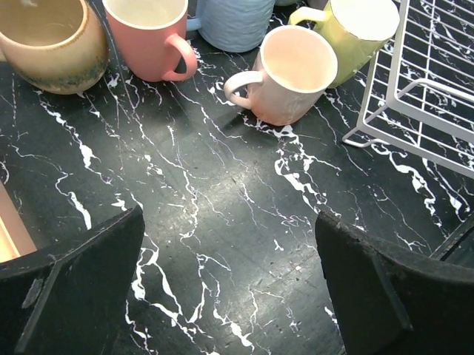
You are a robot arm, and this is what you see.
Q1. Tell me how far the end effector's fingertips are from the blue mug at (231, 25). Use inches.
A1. 11.8

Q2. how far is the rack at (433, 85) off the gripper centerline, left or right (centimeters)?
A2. right 18.6

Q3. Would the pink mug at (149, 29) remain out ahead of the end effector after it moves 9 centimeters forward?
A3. yes

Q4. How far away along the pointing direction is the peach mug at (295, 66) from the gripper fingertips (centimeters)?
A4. 24.9

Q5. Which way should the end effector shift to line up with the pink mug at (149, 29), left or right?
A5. left

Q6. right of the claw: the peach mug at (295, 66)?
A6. yes

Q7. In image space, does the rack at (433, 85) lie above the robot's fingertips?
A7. yes

